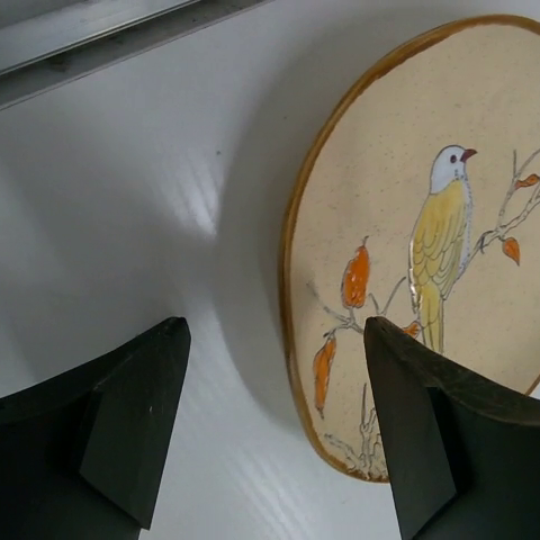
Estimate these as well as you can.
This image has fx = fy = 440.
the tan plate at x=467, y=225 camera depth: 8 inches
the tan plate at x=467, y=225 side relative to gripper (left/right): right
